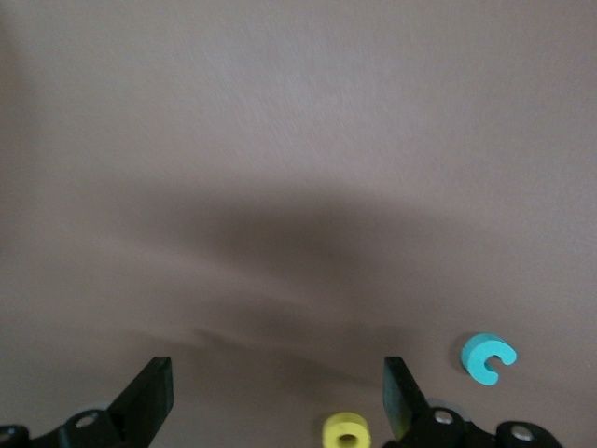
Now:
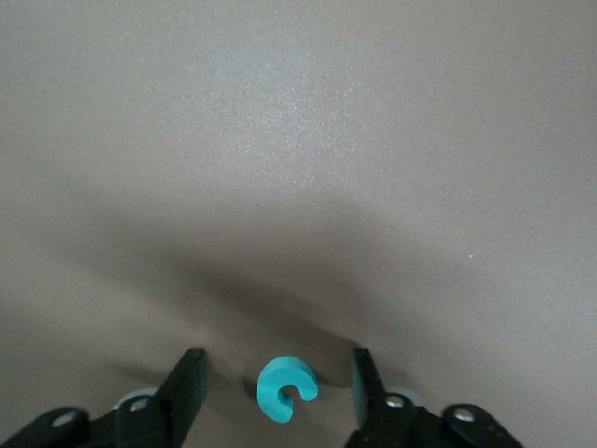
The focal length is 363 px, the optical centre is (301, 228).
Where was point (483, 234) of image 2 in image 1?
out of view
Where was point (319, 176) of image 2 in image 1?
[489, 185]
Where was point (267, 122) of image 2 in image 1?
[440, 151]
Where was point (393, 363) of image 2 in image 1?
[569, 322]
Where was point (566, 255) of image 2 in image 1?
out of view
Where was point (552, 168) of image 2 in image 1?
out of view
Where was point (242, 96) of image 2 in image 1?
[417, 134]
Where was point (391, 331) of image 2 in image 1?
[564, 297]
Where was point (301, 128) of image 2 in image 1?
[469, 149]
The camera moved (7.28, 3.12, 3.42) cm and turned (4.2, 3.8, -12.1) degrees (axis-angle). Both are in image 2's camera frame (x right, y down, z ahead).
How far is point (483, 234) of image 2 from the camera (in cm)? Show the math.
In image 1: out of view, so can't triangulate
Estimated depth ≈ 15.0 cm
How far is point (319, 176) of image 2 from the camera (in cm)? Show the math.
In image 1: (489, 185)
Lens distortion: small
With the camera's turn undone = (489, 185) rotated by (-4.2, -3.8, 12.1) degrees = (461, 249)
Disparity in x = 461 − 319 = 142 px
Pixels from centre = 461 − 301 = 160 px
Depth = (focal length × move right − pixels from centre × move ahead) ÷ disparity = (363 × 7.28 − 160 × 3.42) ÷ 142 = (2642.64 − 547.2) ÷ 142 = 2095.44 ÷ 142 = 14.8 cm
